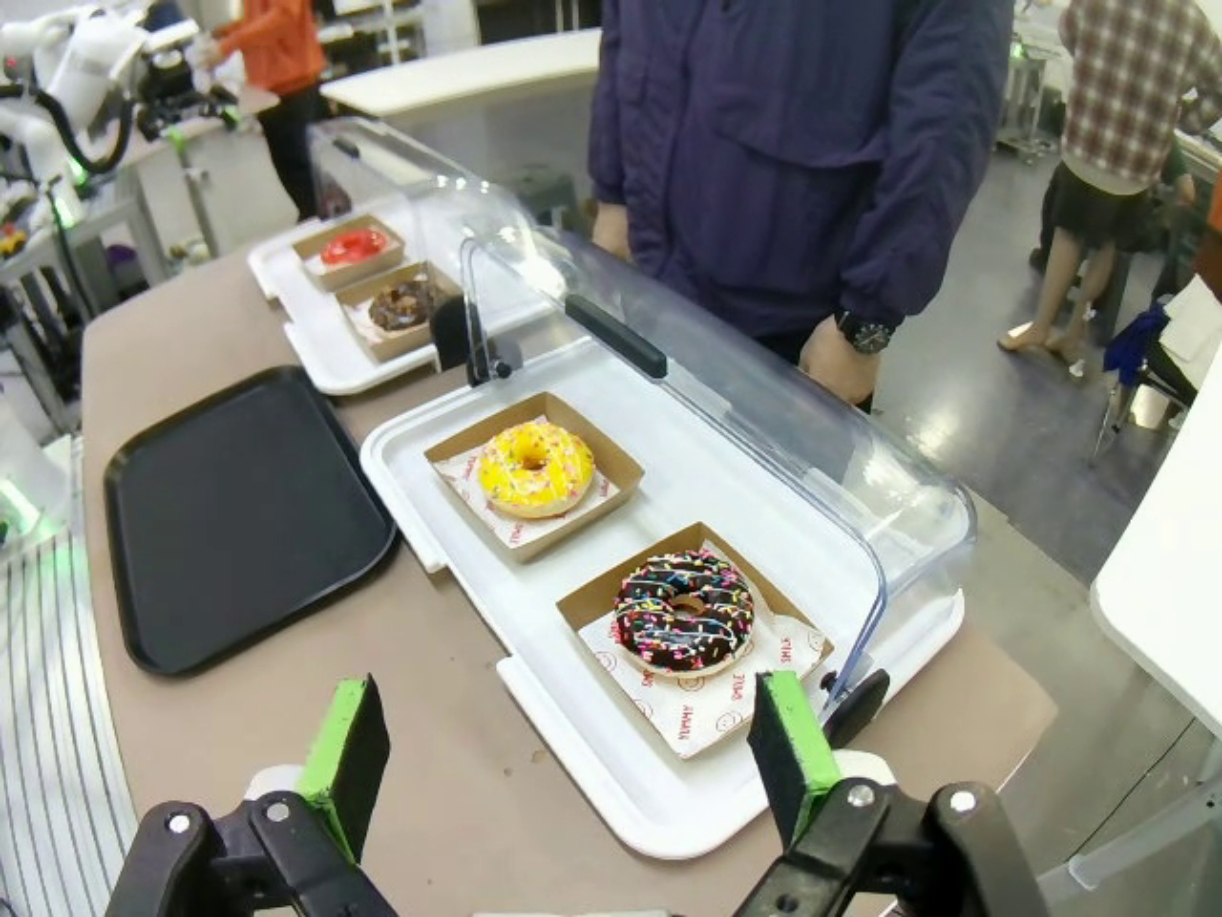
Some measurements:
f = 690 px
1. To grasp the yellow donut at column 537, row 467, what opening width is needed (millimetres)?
Just about 93 mm.
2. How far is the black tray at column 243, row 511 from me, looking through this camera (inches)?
The depth is 22.5 in.
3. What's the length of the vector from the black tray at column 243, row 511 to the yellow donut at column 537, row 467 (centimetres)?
Around 28.1 cm.
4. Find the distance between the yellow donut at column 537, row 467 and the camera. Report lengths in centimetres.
Somewhere near 56.7 cm.
